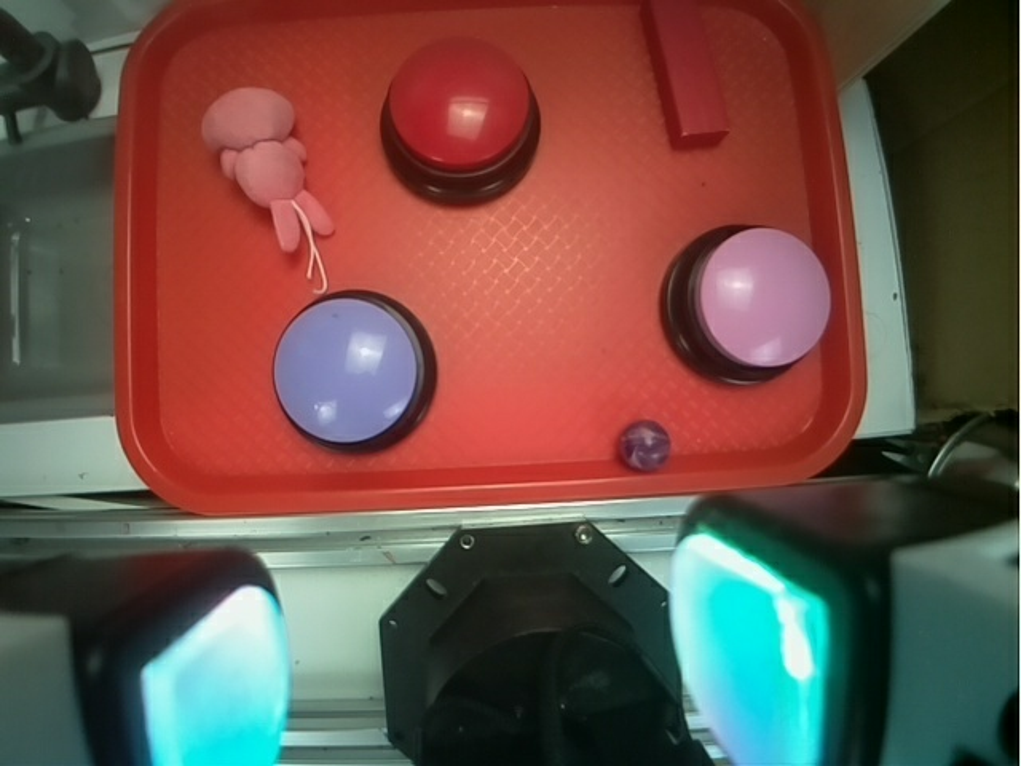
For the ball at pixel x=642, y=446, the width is 2.7 cm.
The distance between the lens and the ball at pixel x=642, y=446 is 27.1 cm.
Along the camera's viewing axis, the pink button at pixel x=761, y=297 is 26.1 cm out.
